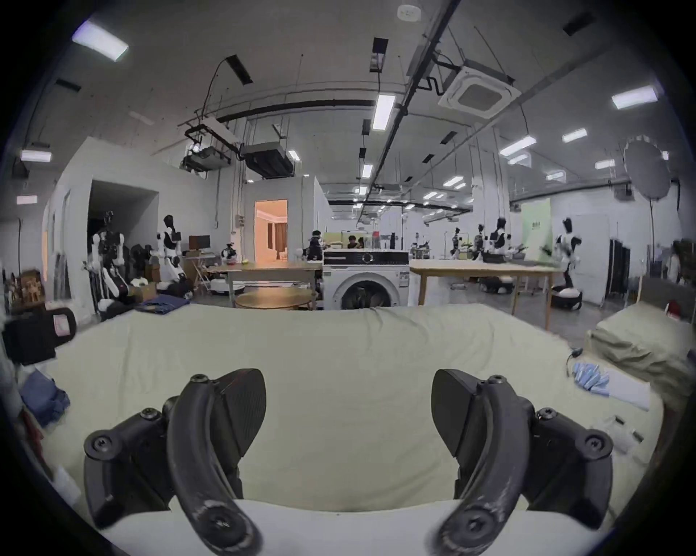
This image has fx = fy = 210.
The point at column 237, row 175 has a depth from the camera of 17 ft.
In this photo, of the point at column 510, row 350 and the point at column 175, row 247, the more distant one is the point at column 175, row 247.
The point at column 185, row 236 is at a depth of 14 ft.
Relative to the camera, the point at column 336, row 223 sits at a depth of 26 ft.
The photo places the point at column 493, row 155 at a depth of 16 ft.
